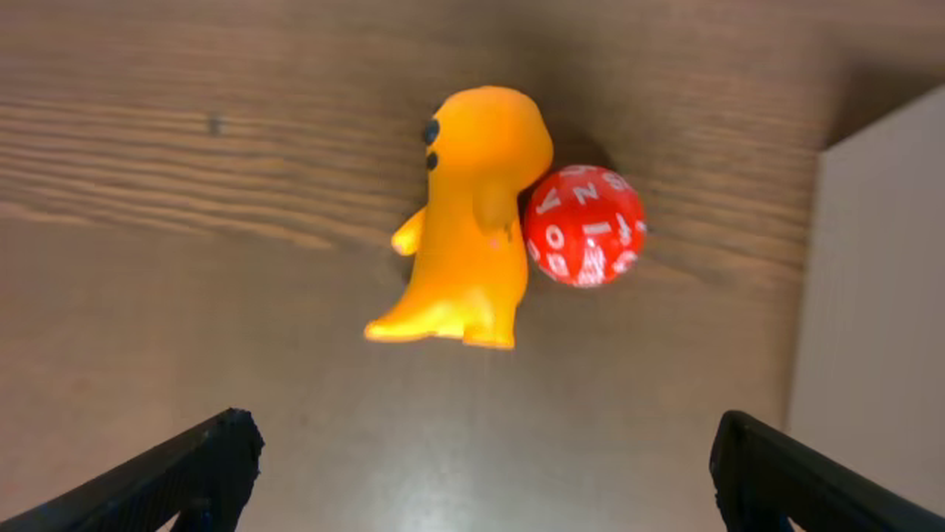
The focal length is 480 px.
| the red numbered ball @ [585, 223] offset from gripper (L/R) (inches) | right by 2.1 |
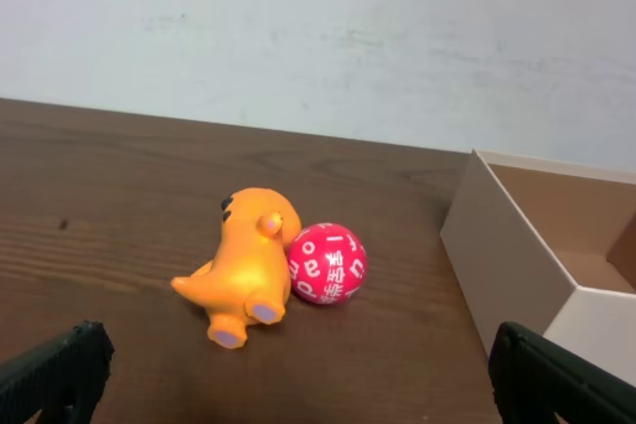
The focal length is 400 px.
| the orange dinosaur @ [238, 287] offset from gripper (L/R) (inches) | left by 1.3 |
